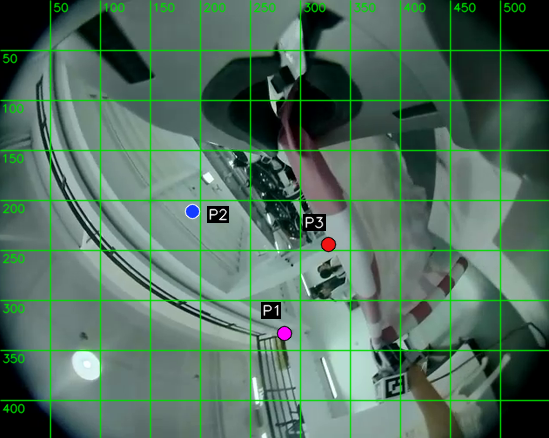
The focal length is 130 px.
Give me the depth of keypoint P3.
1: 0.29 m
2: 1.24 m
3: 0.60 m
2
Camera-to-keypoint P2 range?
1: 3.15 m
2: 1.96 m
2
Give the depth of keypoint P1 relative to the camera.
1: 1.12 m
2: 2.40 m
2
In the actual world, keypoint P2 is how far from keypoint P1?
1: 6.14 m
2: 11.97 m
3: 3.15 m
3
